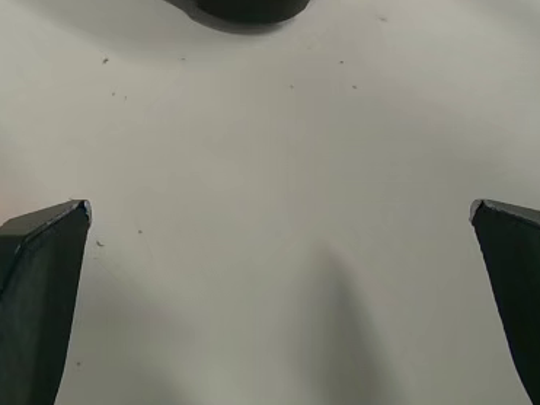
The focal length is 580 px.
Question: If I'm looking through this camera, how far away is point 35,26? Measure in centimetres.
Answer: 16.3 centimetres

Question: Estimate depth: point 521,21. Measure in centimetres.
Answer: 24.2 centimetres

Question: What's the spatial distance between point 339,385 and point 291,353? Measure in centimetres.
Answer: 1.3 centimetres

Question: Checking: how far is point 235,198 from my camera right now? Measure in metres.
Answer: 0.153 metres

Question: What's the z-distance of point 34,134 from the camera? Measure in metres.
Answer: 0.144 metres

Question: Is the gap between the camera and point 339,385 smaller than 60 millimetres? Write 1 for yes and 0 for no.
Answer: 0

